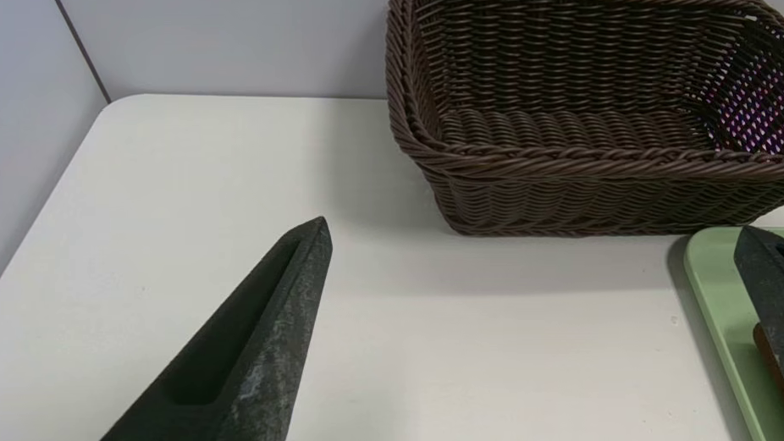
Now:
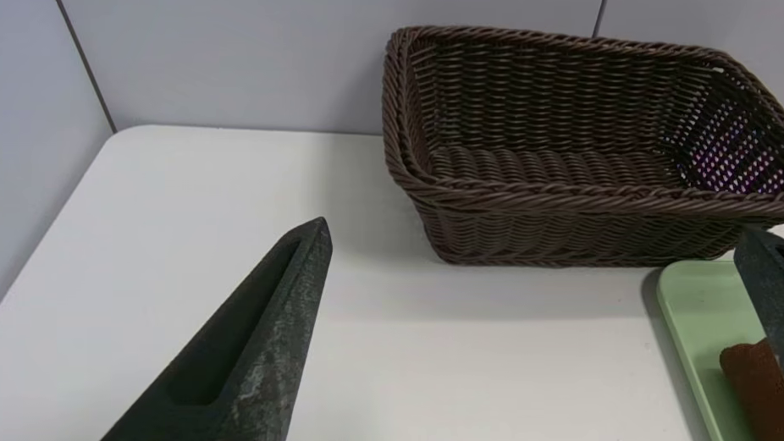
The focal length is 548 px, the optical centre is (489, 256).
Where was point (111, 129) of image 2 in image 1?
[104, 98]
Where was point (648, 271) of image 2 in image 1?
[674, 239]
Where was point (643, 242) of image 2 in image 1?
[669, 208]
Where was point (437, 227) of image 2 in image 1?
[448, 196]
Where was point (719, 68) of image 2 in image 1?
[752, 16]
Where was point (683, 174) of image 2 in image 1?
[711, 134]
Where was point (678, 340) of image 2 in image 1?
[708, 314]
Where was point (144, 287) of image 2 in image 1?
[143, 266]
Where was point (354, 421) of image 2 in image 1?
[365, 405]
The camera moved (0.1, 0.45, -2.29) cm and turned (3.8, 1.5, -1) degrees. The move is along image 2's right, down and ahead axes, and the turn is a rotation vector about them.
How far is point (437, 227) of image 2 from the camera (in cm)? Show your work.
Match in image 1: (448, 196)
Lens distortion: small
With the camera's turn undone = (448, 196) rotated by (-3.8, -1.5, 1) degrees = (435, 232)
Disparity in y = 232 - 227 = 5 px, too small to triangulate
Depth: about 36.2 cm
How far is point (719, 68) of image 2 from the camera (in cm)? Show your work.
Match in image 1: (752, 16)
Lens distortion: small
With the camera's turn undone = (752, 16) rotated by (-3.8, -1.5, 1) degrees = (732, 65)
Disparity in x = 732 - 719 = 13 px
Pixels from centre = 732 - 489 = 243 px
Depth = (focal length * move right - pixels from centre * move ahead) / disparity = (548 * 0.1 - 243 * (-2.29)) / 13 = (54.8 - (-556.47)) / 13 = 611.27 / 13 = 47.0 cm
